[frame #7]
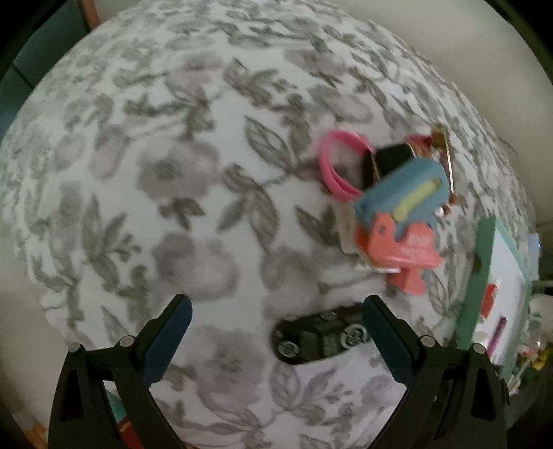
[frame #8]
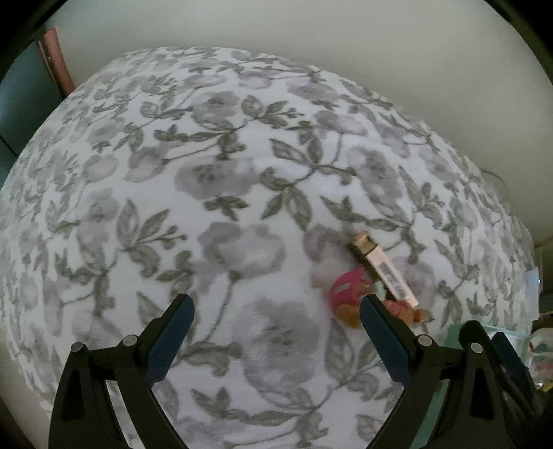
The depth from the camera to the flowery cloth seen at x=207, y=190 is 17.9cm.
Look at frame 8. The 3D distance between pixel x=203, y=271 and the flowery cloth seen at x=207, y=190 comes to 7.1cm.
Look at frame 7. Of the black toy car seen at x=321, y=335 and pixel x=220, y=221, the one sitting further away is pixel x=220, y=221.
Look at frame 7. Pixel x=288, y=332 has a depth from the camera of 12.8cm.
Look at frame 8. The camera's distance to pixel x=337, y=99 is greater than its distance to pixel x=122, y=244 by 9.1cm.
